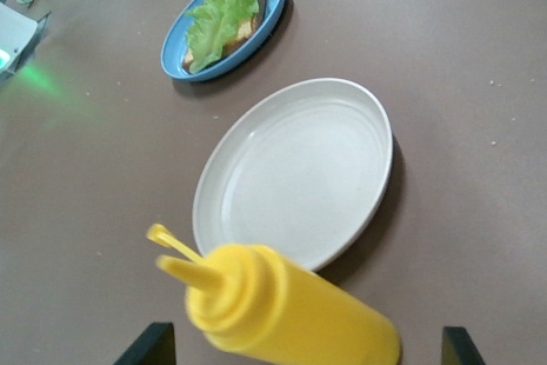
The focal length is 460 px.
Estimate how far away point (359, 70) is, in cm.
45.0
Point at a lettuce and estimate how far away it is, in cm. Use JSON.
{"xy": [231, 4], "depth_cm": 56.8}
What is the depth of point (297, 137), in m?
0.43
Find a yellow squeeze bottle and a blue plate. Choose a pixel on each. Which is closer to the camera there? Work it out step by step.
Yellow squeeze bottle: pixel (260, 306), depth ~ 18.5 cm
Blue plate: pixel (173, 47), depth ~ 61.8 cm
Compare the depths: 18.5 < 61.8
Closer to the camera: yellow squeeze bottle
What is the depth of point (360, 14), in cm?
49.4
